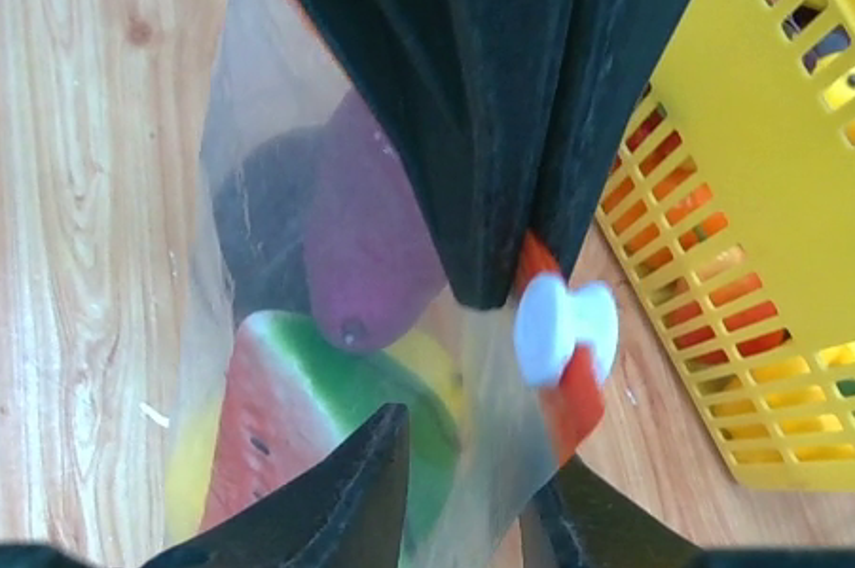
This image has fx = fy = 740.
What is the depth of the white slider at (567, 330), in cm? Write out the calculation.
Actual span ~ 1.4 cm
Opposite edges: (514, 330), (617, 330)
Span in pixels = 617 - 514 = 103 px
Distance = focal length * actual span / span in pixels = 740 * 1.4 / 103 = 10.1 cm
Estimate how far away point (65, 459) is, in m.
0.31
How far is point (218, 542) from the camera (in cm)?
8.0
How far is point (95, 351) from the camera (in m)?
0.33
